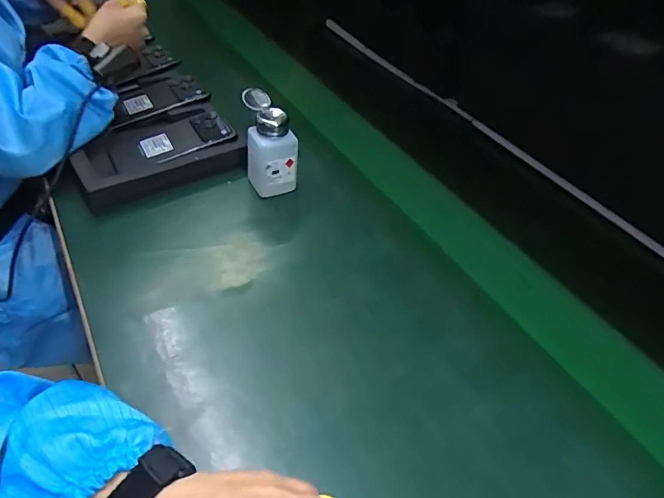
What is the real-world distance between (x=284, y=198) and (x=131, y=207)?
18.7cm

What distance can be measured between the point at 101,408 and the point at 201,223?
0.295 m

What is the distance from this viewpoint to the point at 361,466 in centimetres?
36.5

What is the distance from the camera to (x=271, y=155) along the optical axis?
1.746 feet

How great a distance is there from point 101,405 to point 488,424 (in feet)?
1.026

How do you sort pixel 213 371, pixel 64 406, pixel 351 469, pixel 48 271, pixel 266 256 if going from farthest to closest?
1. pixel 48 271
2. pixel 266 256
3. pixel 213 371
4. pixel 351 469
5. pixel 64 406

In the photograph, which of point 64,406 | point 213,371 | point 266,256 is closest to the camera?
point 64,406

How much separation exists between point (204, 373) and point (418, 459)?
0.645 feet

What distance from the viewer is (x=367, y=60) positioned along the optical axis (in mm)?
1255

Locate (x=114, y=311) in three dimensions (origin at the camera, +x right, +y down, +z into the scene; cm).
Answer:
(-22.3, 6.4, 45.3)

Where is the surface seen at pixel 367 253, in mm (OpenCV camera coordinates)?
(40, 5, 511)

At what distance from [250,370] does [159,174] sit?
0.914ft

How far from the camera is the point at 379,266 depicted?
0.501 m

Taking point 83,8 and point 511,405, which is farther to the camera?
point 83,8

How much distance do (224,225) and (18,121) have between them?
0.255 m

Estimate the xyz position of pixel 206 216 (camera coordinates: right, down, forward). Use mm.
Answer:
(-155, -41, 551)

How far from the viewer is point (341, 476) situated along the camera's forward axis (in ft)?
1.174

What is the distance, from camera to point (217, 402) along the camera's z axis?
1.262 ft

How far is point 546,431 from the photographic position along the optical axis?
40.1 cm

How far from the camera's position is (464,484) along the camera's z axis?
1.208 ft

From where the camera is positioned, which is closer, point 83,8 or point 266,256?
point 266,256

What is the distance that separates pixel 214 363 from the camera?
409 mm

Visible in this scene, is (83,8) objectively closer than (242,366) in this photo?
No
